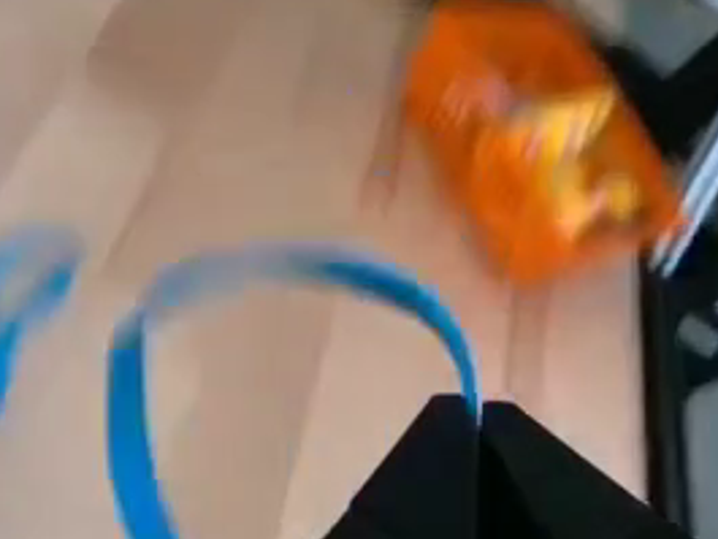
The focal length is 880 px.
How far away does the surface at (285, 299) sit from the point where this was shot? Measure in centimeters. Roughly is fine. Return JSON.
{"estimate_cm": 39}
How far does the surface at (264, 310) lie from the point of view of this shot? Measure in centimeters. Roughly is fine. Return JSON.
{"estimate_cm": 38}
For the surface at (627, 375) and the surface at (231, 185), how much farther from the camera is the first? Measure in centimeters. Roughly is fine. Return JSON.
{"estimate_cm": 8}
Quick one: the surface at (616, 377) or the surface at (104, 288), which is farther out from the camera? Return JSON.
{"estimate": "surface at (616, 377)"}
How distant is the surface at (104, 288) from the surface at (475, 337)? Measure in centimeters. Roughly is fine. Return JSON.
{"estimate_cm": 19}
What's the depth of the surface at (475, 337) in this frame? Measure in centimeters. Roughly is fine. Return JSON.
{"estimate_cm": 45}
